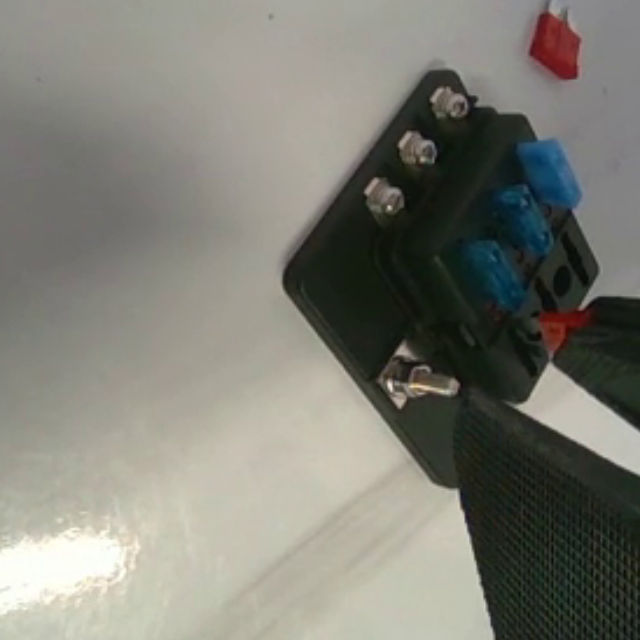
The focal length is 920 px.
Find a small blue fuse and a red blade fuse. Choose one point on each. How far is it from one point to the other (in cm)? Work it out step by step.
Small blue fuse: pixel (550, 174), depth ≈ 21.0 cm
Red blade fuse: pixel (554, 43), depth ≈ 24.5 cm
Gap in the image plane ≈ 4.3 cm
Depth gap = 24.5 - 21.0 = 3.5 cm
Total distance = sqrt(gap in the image plane^2 + depth gap^2) = sqrt(4.3^2 + 3.5^2) = 5.5 cm
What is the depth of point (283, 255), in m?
0.199
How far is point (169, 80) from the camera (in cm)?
17.6
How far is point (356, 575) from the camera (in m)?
0.225
